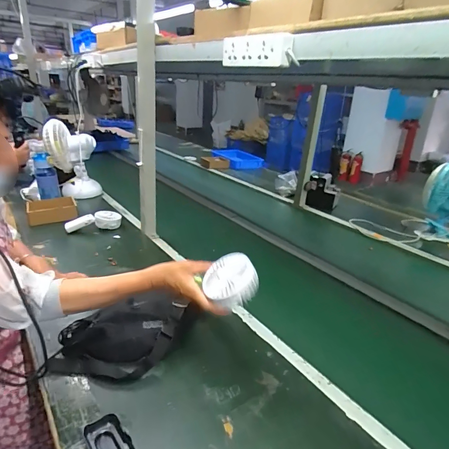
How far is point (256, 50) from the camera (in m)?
0.614
